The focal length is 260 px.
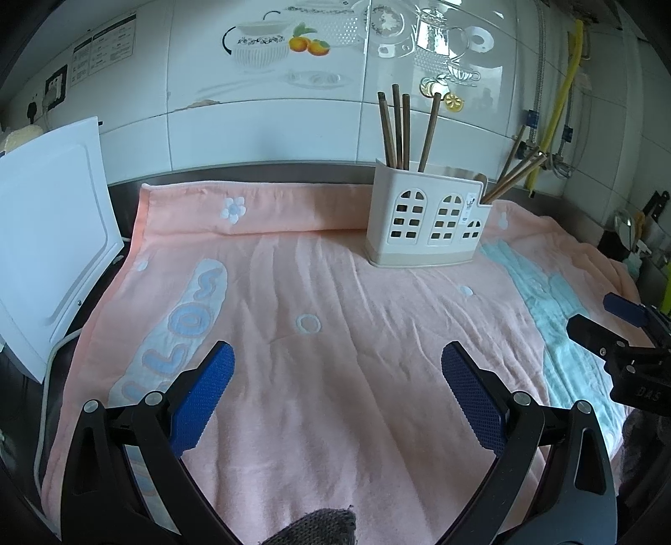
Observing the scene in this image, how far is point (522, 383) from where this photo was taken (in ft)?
0.685

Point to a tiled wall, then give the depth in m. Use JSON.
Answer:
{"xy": [294, 126], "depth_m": 0.368}

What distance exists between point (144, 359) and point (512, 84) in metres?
0.765

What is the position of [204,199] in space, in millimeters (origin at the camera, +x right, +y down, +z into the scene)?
(-216, -116, 366)

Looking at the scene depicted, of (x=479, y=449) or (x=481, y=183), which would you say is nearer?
(x=479, y=449)

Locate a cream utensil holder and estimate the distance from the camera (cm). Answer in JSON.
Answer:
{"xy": [426, 218], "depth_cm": 33.0}

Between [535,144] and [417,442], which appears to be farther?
[535,144]

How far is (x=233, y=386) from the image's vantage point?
0.199m

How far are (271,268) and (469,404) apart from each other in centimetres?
30.3

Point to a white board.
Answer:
(46,252)

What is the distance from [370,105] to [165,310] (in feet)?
1.415

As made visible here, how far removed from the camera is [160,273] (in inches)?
12.31

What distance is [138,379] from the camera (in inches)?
7.15

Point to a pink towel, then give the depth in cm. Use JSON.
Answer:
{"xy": [315, 319], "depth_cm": 27.5}

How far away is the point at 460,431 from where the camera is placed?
0.574 feet

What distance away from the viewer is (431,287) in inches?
13.27

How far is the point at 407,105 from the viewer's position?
215mm

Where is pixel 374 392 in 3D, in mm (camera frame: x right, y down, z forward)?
(32, 107, 209)

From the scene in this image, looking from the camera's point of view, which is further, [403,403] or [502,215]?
[502,215]

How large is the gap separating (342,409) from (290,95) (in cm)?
42.4

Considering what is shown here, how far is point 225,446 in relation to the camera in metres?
0.153
